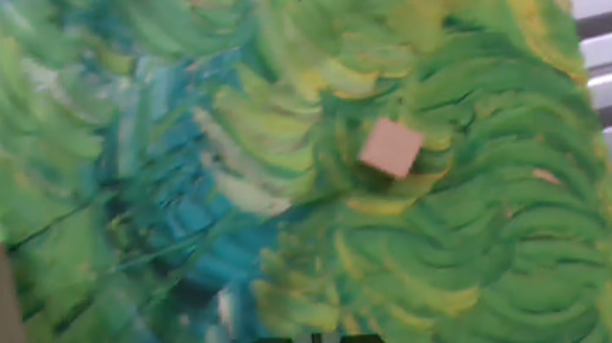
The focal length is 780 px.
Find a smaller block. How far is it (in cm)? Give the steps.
Position in the image: (392, 147)
Opposite edges: (368, 137), (415, 160)
Size in pixels = sqrt((415 - 368)^2 + (160 - 137)^2) = 52 px
True size ≈ 2.2 cm
Depth = focal length * true size / size in pixels = 780 * 2.2 / 52 = 33.0 cm
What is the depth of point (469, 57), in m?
0.342
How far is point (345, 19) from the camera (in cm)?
33.9
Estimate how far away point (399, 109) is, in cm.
34.2
